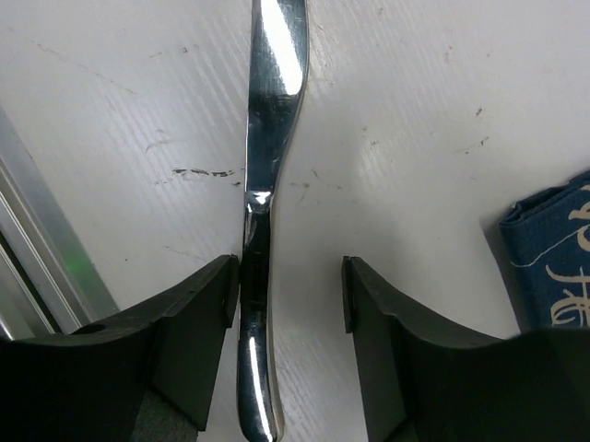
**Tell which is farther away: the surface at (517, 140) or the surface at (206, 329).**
the surface at (517, 140)

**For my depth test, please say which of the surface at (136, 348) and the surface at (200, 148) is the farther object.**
the surface at (200, 148)

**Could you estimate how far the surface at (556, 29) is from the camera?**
5.2 in

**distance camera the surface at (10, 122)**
5.8 in

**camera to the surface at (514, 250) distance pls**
5.2 in

